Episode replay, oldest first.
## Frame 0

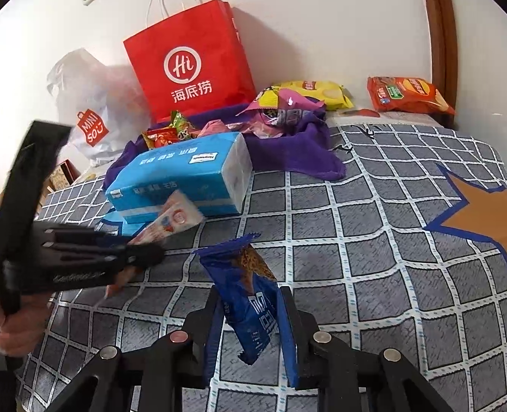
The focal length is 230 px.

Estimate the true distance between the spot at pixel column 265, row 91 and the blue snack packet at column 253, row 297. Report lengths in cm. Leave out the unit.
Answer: 28.5
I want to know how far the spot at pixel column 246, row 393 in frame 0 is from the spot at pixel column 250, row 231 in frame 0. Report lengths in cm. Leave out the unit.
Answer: 13.5
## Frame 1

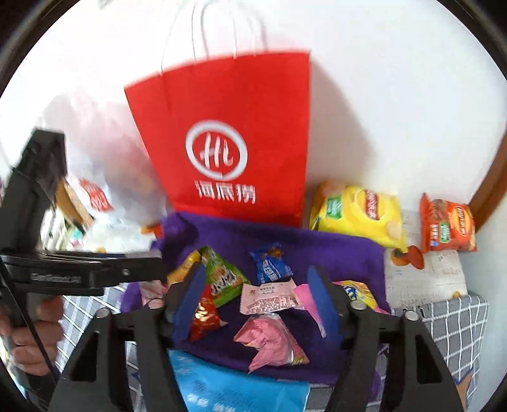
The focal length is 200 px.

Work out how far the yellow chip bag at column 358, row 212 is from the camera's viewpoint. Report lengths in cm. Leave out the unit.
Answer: 29.3
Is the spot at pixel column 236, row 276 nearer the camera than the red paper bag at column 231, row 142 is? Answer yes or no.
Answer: no
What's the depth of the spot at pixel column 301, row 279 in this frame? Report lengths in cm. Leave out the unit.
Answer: 26.7
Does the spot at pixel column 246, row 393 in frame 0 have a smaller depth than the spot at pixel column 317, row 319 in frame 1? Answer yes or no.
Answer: yes
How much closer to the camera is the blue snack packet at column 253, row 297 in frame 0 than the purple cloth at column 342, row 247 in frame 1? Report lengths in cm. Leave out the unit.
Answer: 17.5
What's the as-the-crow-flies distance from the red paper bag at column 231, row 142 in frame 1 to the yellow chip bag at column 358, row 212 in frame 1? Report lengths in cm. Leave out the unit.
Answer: 22.6
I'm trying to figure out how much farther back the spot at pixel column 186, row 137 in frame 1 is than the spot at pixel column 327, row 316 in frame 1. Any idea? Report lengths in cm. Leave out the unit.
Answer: 14.1
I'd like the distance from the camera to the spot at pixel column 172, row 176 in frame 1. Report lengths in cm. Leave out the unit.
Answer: 27.8
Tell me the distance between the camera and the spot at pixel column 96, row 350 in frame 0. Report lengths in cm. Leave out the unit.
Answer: 13.5
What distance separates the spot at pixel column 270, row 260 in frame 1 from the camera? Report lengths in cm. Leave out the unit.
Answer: 27.8
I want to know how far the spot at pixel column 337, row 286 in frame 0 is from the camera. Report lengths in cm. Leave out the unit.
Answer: 14.7
